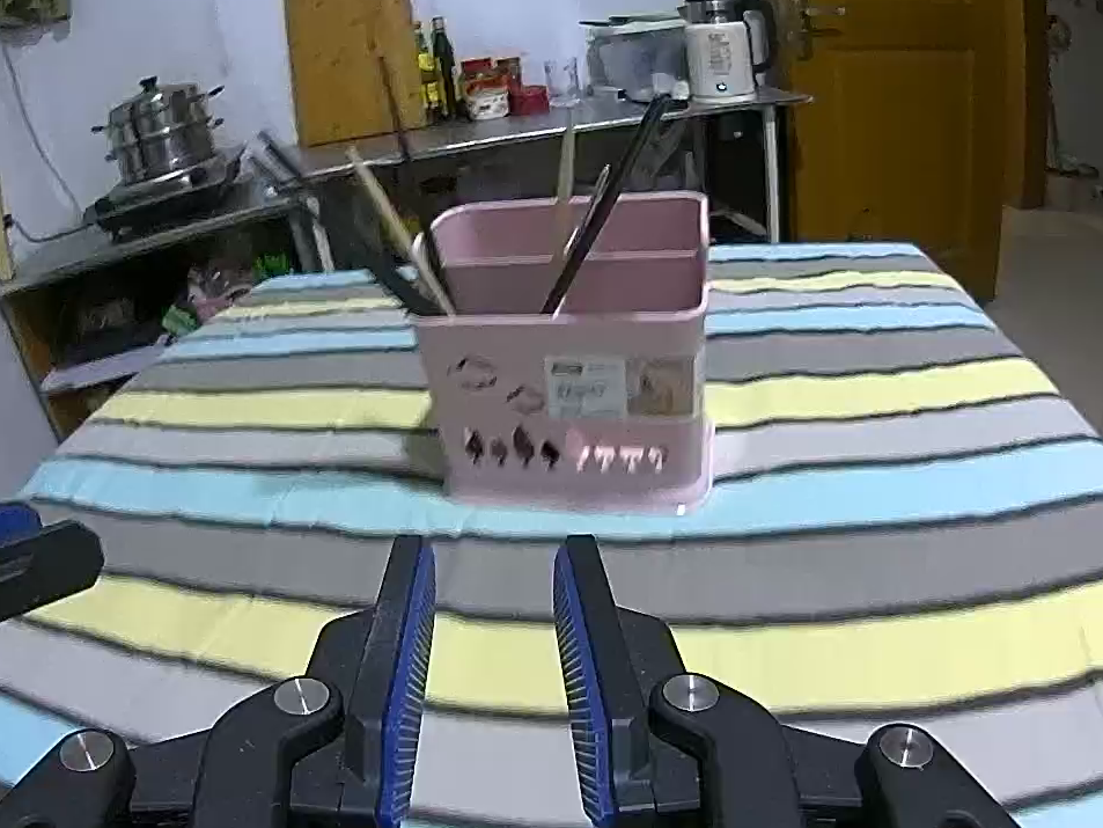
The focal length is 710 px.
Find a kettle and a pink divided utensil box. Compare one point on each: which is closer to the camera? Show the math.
Kettle: pixel (727, 65), depth ≈ 133.5 cm
Pink divided utensil box: pixel (573, 410), depth ≈ 34.3 cm
Depths: 34.3 < 133.5
Answer: pink divided utensil box
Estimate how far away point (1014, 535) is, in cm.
26.8
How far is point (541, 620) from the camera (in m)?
0.303
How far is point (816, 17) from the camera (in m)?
1.403
